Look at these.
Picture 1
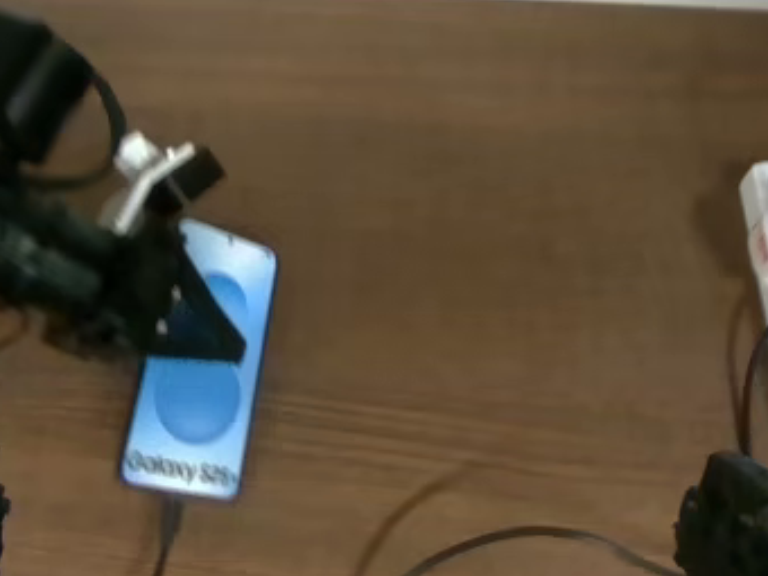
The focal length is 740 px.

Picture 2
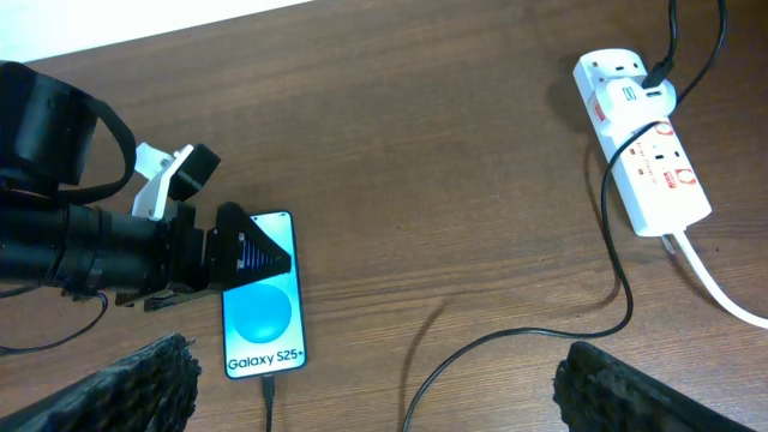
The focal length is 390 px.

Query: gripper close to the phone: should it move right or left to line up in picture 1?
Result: left
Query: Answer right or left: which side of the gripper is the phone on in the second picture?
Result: left
